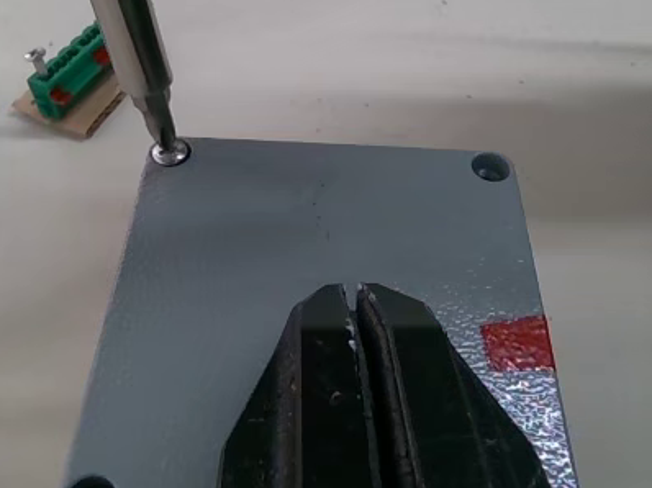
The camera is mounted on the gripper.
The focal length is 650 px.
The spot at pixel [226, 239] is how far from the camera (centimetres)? Approximately 11.6 cm
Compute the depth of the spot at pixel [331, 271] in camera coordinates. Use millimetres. Approximately 111 mm
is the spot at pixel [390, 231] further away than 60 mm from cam Yes
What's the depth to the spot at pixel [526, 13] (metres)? Approximately 0.268 m
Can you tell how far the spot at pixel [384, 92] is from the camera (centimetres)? Approximately 23.1 cm
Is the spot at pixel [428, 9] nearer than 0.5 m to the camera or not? Yes
